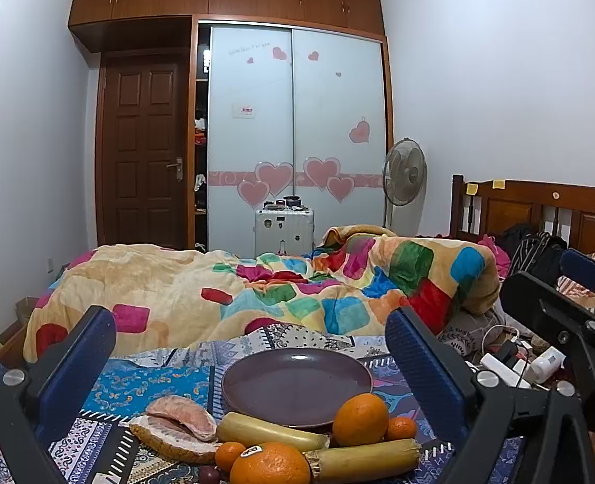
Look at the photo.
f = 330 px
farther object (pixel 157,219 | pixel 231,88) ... Pixel 157,219
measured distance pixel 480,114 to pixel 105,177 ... 286 cm
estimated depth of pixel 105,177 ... 244 cm
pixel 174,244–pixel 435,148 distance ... 221 cm
